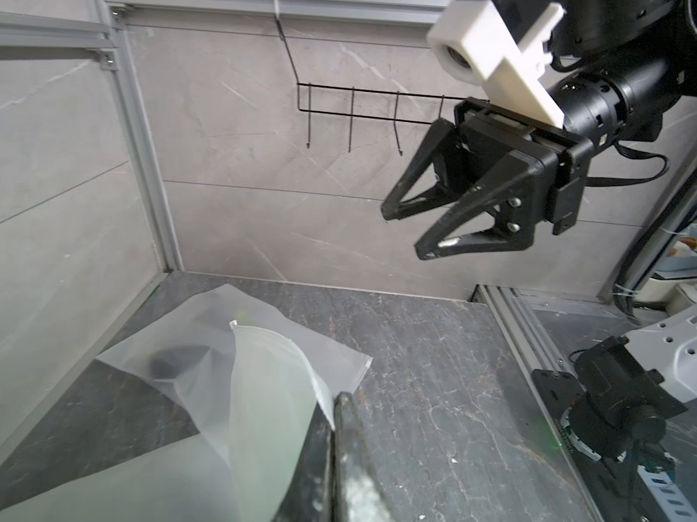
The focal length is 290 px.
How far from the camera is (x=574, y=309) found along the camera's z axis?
2.217 feet

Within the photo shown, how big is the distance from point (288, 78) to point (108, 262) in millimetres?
448

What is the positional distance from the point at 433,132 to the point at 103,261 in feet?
1.898

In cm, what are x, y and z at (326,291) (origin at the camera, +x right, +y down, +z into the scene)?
(-5.1, 6.1, 64.7)

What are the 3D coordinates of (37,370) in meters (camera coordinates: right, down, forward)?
(-0.443, 0.146, 0.401)

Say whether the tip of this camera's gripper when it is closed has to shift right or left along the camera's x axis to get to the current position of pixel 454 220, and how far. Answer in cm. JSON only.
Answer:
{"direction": "right", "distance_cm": 6.8}

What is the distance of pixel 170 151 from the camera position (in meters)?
0.563

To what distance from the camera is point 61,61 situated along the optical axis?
0.391 metres

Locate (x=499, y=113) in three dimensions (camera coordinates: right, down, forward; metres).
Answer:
(0.100, -0.093, 0.197)

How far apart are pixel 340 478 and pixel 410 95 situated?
54.9cm

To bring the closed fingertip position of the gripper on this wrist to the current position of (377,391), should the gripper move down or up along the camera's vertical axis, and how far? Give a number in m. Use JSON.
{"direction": "down", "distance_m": 0.144}

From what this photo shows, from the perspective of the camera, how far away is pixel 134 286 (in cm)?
58.2

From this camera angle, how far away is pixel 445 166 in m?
0.228

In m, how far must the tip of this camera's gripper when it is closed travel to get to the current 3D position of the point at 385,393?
0.403

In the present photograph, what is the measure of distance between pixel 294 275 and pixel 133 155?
1.309ft

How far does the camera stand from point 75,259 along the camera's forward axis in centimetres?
44.6

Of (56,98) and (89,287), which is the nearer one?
(56,98)

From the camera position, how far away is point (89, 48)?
40.7 centimetres

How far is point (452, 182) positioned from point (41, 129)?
534 millimetres

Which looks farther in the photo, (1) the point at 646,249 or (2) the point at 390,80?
(1) the point at 646,249

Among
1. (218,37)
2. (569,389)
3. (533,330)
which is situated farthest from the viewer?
(533,330)

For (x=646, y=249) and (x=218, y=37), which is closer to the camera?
(x=218, y=37)

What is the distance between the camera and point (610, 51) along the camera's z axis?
203mm

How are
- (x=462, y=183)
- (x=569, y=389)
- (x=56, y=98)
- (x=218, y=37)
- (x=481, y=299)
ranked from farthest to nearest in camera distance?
(x=481, y=299) → (x=569, y=389) → (x=218, y=37) → (x=56, y=98) → (x=462, y=183)

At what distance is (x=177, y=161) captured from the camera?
57.4cm

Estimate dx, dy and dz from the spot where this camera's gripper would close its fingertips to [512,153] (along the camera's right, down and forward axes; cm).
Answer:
(9.9, -10.5, 7.4)

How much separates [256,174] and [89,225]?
0.293 metres
